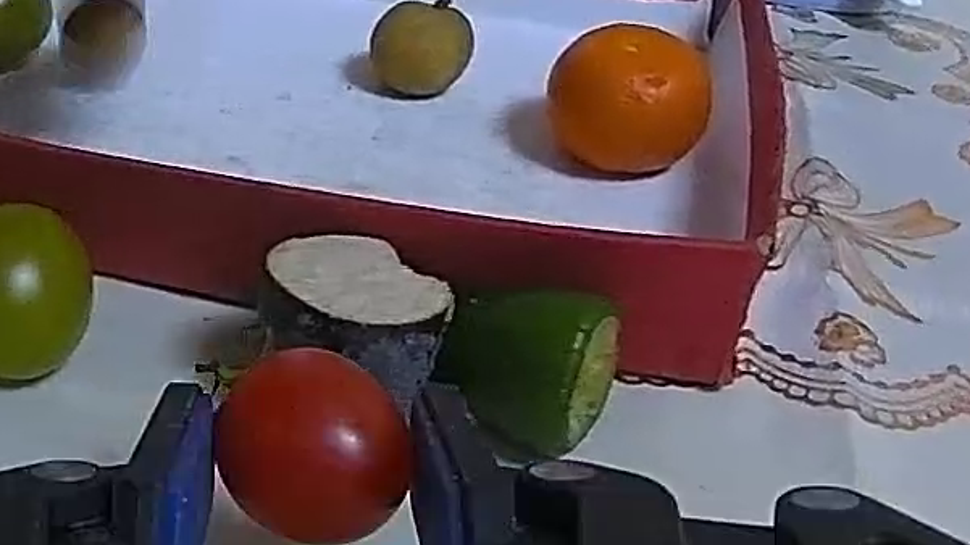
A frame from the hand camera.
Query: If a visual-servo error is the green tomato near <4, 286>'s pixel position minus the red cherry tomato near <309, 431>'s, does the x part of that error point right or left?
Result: left
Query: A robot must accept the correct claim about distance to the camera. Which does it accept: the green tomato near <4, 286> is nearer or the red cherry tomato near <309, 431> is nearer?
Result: the red cherry tomato is nearer
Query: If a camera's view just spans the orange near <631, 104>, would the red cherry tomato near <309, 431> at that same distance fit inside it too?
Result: yes
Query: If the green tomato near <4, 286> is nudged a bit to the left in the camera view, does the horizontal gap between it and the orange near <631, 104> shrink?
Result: no
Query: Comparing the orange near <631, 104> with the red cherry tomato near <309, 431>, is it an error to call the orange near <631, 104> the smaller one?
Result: yes
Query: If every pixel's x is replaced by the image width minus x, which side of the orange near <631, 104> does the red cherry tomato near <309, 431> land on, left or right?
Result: right
